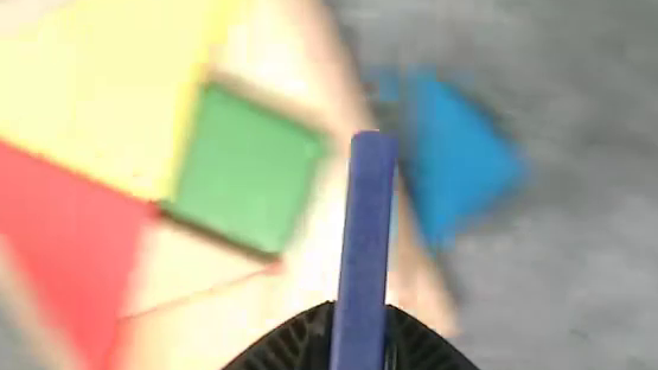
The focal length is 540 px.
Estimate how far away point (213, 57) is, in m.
0.137
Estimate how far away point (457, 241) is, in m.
0.154
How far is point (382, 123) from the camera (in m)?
0.145
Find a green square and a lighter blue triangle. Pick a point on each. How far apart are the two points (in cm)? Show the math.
Green square: at (242, 167), depth ≈ 14.3 cm
Lighter blue triangle: at (455, 163), depth ≈ 14.2 cm
Difference in the image plane ≈ 5.7 cm
Depth difference = 14.3 - 14.2 = 0.1 cm
Total distance = √(difference in the image plane² + depth difference²) = √(5.7² + 0.1²) = 5.7 cm
